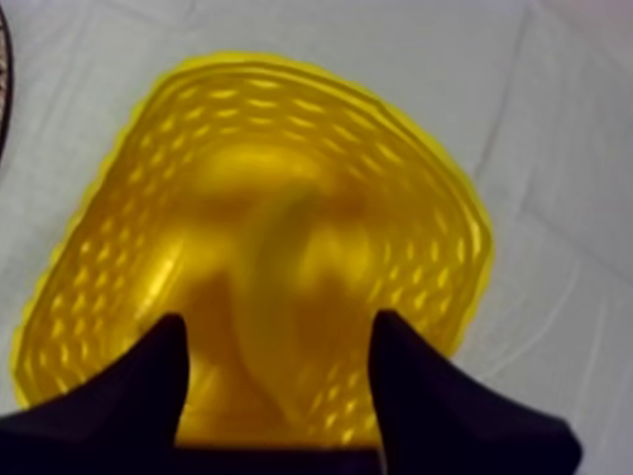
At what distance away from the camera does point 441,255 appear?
260 millimetres

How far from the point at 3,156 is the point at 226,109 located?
164mm

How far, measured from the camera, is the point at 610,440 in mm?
354

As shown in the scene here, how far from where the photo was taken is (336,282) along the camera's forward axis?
0.308m

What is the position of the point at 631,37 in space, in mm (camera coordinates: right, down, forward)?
(282, -178, 346)

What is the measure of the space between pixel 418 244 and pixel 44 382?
210 mm

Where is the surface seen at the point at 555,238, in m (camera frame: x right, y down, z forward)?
(0.186, 0.000, 0.350)

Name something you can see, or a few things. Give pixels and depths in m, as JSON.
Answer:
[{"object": "banana", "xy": [283, 272], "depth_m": 0.303}]

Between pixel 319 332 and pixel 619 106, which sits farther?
pixel 619 106

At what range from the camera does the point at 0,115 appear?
267mm

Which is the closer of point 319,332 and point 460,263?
point 460,263

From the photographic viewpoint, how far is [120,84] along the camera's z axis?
0.968 feet

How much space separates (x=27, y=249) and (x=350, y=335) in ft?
0.706

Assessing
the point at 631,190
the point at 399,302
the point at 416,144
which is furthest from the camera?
the point at 631,190

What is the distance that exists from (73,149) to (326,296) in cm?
18.9

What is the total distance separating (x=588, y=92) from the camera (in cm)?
36.8

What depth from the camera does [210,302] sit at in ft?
0.966

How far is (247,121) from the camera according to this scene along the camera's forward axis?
27.1 cm
